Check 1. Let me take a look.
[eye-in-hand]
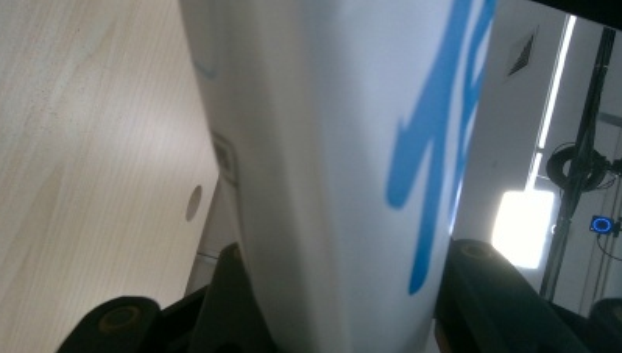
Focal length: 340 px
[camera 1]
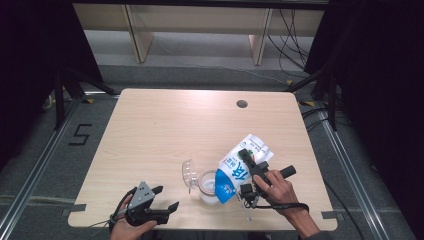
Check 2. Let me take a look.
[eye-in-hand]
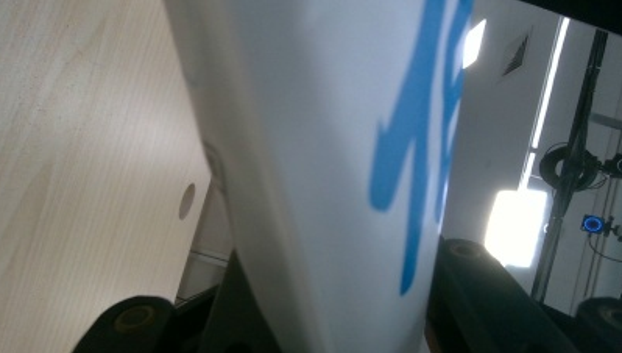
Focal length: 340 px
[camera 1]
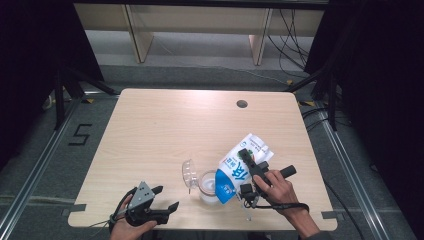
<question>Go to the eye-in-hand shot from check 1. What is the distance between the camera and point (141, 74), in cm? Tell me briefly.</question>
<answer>24.9cm from the camera.</answer>
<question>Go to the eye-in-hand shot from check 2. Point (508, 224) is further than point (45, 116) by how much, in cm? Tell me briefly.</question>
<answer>Point (508, 224) sits 200.0cm further back.</answer>
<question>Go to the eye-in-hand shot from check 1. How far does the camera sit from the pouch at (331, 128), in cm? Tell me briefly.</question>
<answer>4.6cm.</answer>
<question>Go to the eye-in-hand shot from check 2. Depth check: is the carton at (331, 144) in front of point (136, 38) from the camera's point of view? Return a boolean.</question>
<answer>True</answer>
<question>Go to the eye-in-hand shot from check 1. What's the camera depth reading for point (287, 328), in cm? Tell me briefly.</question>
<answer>It's 5.8cm away.</answer>
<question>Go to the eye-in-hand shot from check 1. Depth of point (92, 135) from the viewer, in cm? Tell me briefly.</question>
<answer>About 21.7cm from the camera.</answer>
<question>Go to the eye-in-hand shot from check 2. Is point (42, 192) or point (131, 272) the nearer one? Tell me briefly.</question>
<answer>Should be point (42, 192).</answer>
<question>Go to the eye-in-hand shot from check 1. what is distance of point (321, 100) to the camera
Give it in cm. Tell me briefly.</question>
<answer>That's 4.4cm.</answer>
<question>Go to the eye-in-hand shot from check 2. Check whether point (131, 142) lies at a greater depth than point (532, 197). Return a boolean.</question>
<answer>False</answer>
